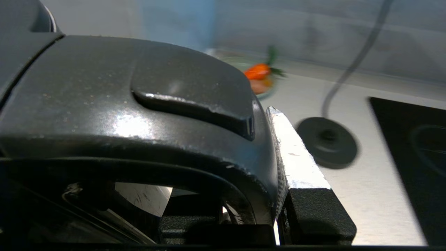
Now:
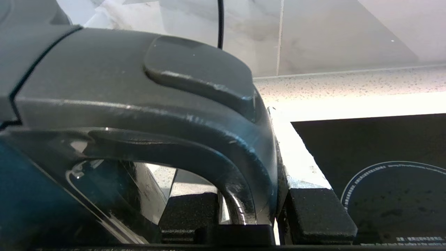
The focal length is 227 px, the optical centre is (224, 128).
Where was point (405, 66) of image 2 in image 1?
[297, 70]
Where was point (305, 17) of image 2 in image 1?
[245, 41]
